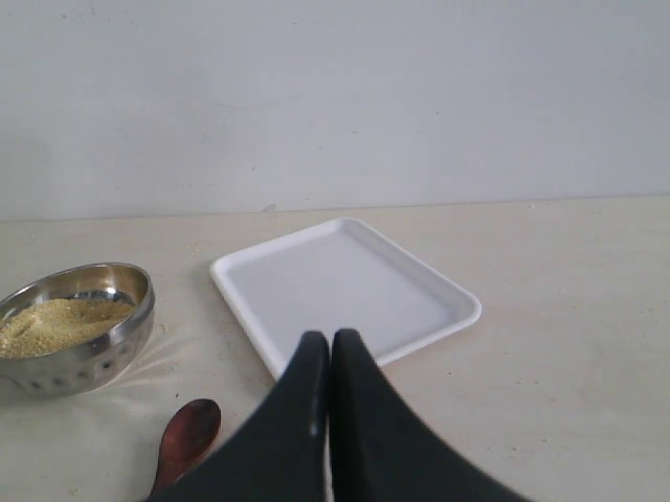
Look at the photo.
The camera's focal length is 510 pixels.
Q1. lateral offset of the spoon at [192, 431] from the end effector's fingertips. Use cm. Tell me briefly.
A1. 10 cm to the left.

Q2. lateral offset of the millet bowl at [80, 368] from the end effector's fingertips. Use cm. Tell me briefly.
A2. 19 cm to the left.

Q3. how far r the fingers from the white tray at [331, 276]
Use cm. Answer in a sentence.
A3. It's 43 cm.

Q4. What's the image-vertical offset of the spoon at [192, 431] from the gripper's line in the wrist camera, in cm? Answer in a sentence.
A4. The spoon at [192, 431] is 20 cm down.

Q5. tcp to the millet bowl at [80, 368] along the approach axis, how far
Use cm. Tell me briefly.
A5. 24 cm ahead.

Q6. What distance along the pointing axis separates the jaws from the spoon at [192, 431], in cm? Answer in a sentence.
A6. It's 20 cm.

